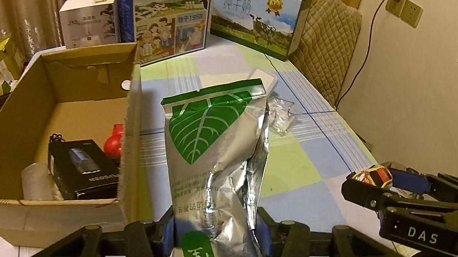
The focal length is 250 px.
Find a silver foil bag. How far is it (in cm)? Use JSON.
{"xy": [216, 134], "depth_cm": 13.9}
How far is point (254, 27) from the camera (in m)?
0.66
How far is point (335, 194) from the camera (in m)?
0.39
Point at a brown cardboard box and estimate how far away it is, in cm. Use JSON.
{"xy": [71, 93], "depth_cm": 45.1}
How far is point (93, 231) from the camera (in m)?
0.09
